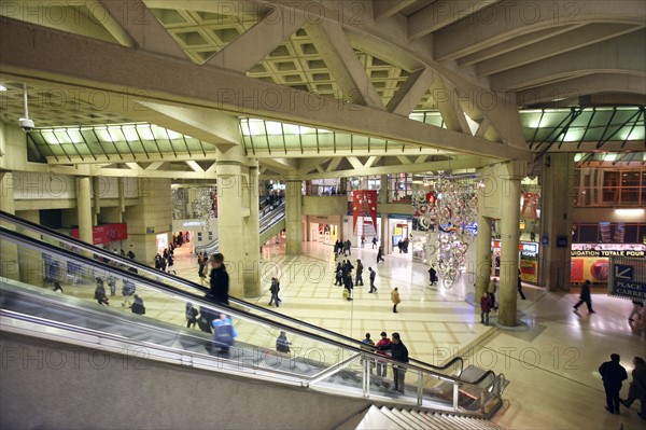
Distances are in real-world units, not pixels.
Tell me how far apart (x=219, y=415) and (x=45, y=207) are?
1868 centimetres

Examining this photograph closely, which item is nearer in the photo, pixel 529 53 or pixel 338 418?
pixel 338 418

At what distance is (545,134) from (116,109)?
41.6 ft

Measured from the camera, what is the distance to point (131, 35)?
2639 mm

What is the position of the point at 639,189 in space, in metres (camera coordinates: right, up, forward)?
(14.10, 1.15, 14.74)

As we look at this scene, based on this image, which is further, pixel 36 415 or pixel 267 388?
pixel 267 388

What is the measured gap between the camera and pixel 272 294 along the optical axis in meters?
12.1

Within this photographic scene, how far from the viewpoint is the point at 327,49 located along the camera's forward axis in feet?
13.0

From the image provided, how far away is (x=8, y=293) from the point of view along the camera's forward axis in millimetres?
2254

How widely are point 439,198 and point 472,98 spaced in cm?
611

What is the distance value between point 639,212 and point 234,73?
18.9m

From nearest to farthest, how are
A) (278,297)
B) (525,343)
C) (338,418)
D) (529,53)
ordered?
1. (338,418)
2. (529,53)
3. (525,343)
4. (278,297)

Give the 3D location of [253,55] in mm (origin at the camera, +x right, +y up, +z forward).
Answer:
(-697, 1600, 3316)

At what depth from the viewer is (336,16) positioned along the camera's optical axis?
153 inches

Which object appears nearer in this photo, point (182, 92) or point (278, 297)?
point (182, 92)

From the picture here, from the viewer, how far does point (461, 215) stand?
456 inches

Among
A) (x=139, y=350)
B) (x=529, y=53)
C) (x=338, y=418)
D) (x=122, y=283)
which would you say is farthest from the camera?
(x=529, y=53)

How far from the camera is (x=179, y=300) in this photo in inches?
121

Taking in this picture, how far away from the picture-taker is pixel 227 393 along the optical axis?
9.07 ft

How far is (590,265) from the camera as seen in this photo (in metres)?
15.0

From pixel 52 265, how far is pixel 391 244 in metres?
23.2

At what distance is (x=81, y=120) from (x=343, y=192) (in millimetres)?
19782

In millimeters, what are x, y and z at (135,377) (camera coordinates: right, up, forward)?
(-1311, -1134, 2305)
